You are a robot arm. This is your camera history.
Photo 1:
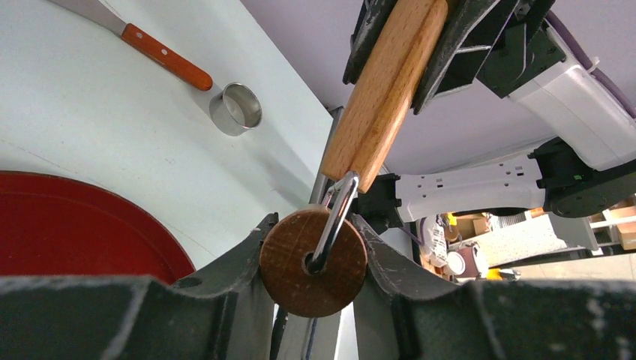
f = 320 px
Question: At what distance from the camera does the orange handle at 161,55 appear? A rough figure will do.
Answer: approximately 16 inches

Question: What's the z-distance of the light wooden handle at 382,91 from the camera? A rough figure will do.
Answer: approximately 5 inches

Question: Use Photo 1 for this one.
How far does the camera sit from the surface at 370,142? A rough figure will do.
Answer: approximately 5 inches

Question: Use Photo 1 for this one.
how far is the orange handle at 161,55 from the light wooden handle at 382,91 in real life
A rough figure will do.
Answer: approximately 14 inches

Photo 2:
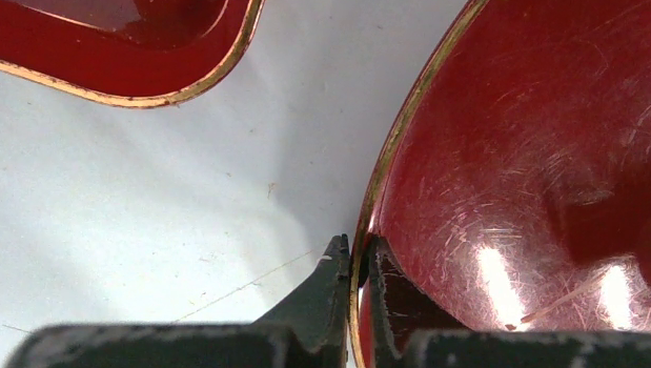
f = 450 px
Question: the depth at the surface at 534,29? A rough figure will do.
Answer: approximately 4 inches

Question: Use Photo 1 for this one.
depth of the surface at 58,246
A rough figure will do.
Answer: approximately 11 inches

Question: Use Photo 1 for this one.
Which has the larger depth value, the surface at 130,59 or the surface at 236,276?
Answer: the surface at 130,59

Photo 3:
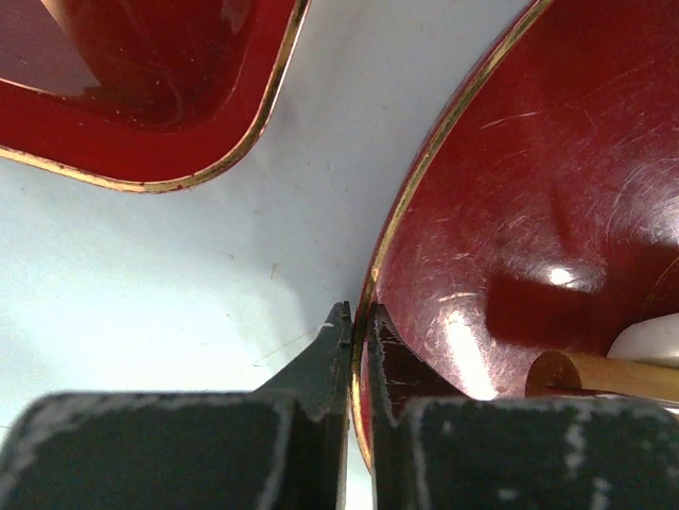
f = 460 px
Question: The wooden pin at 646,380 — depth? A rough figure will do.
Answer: approximately 5 inches

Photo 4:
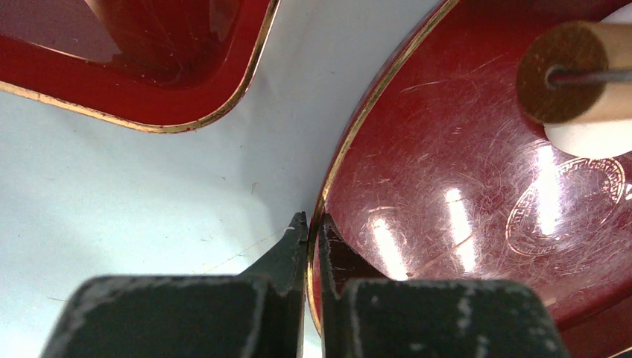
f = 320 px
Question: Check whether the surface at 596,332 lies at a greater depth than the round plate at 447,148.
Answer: yep

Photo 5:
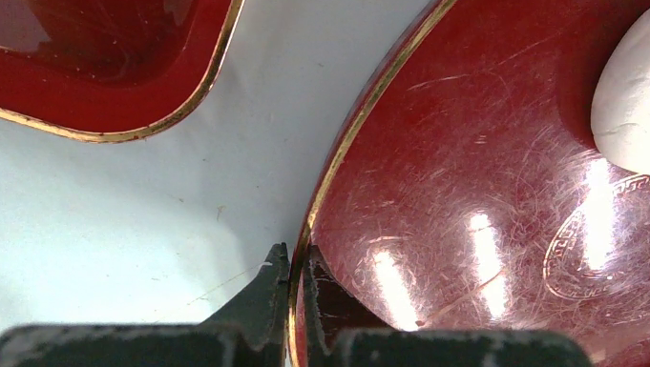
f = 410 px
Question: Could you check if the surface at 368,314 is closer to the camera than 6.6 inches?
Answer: yep

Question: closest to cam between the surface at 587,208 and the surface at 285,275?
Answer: the surface at 285,275

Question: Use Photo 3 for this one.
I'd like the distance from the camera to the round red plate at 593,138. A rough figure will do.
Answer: approximately 5 inches

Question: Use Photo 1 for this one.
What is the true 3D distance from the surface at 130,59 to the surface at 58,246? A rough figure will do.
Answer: approximately 9 inches

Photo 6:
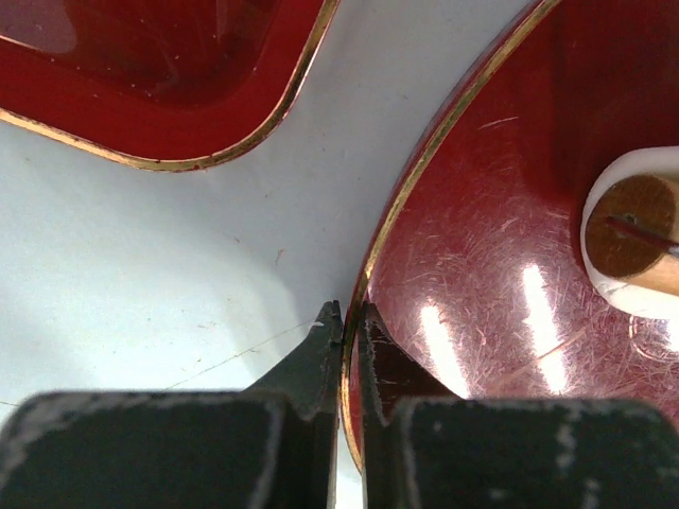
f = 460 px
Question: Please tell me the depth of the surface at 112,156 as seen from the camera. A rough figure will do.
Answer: approximately 4 inches

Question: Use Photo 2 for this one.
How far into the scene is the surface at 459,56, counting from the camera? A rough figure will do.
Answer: approximately 5 inches

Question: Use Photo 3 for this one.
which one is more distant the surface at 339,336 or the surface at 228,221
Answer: the surface at 228,221

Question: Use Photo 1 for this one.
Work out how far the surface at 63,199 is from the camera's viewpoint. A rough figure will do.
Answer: approximately 11 inches

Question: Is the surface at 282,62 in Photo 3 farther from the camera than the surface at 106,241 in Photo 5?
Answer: nope

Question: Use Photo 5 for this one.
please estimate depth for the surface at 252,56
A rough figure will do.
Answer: approximately 5 inches

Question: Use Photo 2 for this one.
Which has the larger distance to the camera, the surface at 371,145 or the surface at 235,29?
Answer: the surface at 371,145

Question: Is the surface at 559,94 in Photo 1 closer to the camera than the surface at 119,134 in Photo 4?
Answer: nope

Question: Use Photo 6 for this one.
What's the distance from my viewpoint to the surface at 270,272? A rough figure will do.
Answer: approximately 6 inches

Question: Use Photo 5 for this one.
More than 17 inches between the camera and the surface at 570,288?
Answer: nope

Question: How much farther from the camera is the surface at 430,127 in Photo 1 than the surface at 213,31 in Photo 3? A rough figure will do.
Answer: 26 inches

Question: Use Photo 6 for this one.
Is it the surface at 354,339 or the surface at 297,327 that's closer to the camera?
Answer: the surface at 354,339

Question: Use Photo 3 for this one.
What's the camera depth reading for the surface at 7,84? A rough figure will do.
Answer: approximately 4 inches

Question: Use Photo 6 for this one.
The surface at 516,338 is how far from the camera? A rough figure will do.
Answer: approximately 7 inches

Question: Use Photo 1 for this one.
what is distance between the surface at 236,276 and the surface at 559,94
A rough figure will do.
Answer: approximately 14 inches

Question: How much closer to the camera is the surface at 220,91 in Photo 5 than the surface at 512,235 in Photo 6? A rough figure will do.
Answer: 1 inch

